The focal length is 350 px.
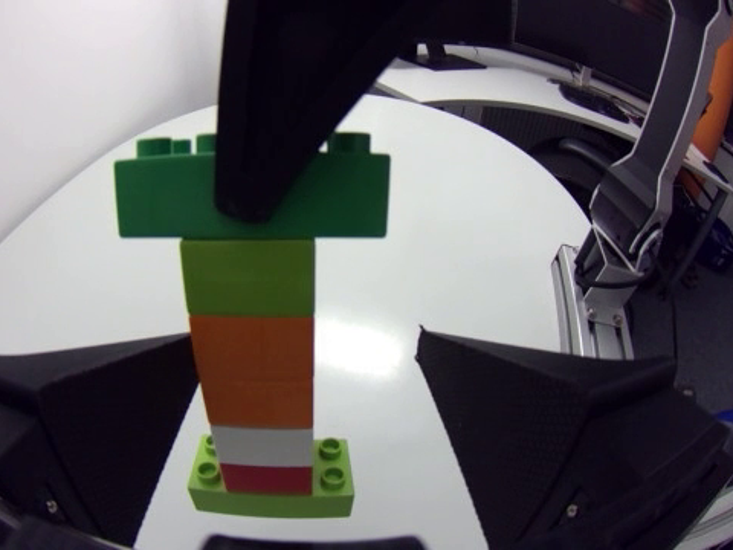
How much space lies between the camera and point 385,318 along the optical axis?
347 mm

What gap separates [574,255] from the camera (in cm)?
37.2

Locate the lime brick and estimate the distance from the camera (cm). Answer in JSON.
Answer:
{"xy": [248, 275], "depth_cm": 7.4}

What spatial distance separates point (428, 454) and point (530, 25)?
1.708 metres

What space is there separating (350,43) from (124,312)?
38.1 cm

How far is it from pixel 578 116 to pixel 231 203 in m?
1.258

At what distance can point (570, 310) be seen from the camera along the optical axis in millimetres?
334

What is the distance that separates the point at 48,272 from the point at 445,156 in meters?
0.679

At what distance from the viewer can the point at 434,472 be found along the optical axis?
243 millimetres

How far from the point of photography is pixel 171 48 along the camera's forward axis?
0.664 metres

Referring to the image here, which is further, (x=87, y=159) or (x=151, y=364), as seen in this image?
(x=87, y=159)

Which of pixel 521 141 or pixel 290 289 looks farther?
pixel 521 141

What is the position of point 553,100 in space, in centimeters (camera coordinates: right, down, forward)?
(70.6, -59.9, 100.8)

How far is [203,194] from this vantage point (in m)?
0.065

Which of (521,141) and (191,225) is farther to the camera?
(521,141)

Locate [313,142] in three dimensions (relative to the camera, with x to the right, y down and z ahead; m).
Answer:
(-0.009, -0.023, 0.057)

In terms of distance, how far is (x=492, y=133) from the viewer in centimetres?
69.6

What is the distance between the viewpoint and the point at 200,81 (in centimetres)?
83.3
